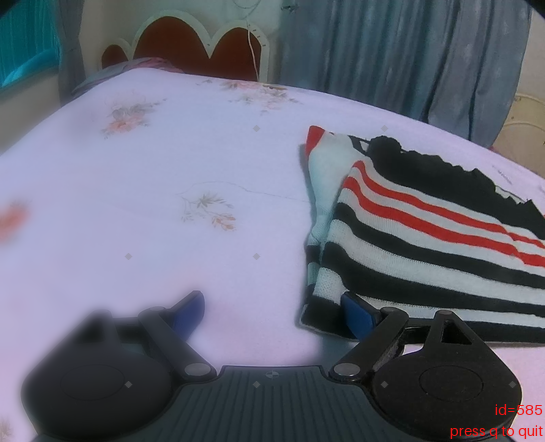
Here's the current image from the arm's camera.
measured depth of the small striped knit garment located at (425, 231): 190 millimetres
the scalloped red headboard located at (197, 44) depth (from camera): 1282 millimetres
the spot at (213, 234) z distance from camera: 187 millimetres
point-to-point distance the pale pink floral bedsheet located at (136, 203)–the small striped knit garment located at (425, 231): 256 millimetres
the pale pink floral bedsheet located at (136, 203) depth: 202 millimetres
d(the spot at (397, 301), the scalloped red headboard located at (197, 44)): 1839 millimetres
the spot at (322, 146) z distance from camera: 259 millimetres
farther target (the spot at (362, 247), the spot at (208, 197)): The spot at (208, 197)
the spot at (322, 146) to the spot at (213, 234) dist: 155 millimetres
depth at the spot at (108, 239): 170 millimetres
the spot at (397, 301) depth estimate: 144 millimetres
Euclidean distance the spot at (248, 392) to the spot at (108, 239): 176 millimetres
